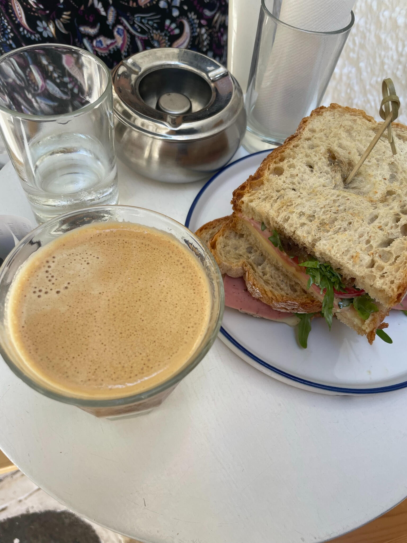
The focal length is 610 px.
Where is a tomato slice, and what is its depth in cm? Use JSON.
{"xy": [349, 292], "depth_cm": 43.1}
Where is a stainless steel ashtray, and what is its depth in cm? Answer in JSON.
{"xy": [176, 114], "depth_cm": 47.0}
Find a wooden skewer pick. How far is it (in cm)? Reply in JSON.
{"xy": [386, 123], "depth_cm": 40.7}
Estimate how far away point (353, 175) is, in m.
0.454
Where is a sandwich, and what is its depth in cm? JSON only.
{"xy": [257, 277], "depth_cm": 44.6}
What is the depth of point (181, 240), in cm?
37.7
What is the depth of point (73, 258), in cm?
36.9
